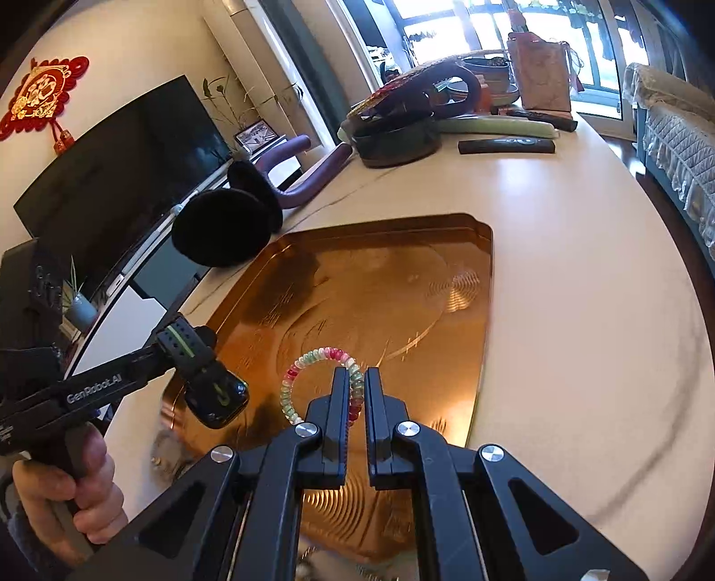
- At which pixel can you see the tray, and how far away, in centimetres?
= x=485, y=286, 17.8 centimetres
